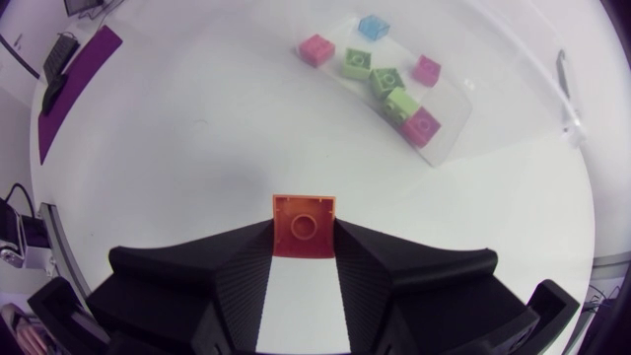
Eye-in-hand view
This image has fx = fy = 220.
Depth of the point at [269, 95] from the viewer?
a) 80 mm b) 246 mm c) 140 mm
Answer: b)
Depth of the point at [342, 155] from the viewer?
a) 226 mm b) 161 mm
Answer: a)
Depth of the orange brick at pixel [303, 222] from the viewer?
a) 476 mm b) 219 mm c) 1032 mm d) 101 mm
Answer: d)
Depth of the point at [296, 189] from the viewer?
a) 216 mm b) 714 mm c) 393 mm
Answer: a)
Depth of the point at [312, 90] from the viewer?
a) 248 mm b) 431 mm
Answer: a)
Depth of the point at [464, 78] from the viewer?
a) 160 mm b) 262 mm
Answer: b)
